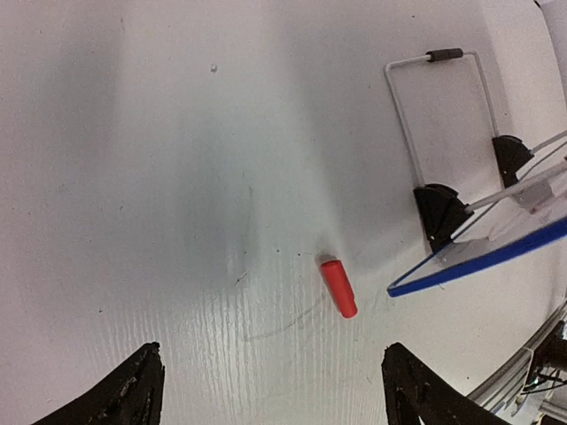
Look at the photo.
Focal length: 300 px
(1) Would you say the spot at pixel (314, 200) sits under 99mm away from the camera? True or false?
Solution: false
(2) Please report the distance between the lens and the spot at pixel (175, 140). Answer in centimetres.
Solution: I'd say 15.1cm.
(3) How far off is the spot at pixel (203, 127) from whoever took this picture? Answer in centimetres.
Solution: About 15.6cm.
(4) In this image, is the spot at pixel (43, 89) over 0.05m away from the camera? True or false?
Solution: true
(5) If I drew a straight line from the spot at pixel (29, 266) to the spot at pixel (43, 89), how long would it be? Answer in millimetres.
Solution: I'd say 95mm.
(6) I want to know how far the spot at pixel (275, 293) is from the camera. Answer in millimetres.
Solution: Around 175mm.
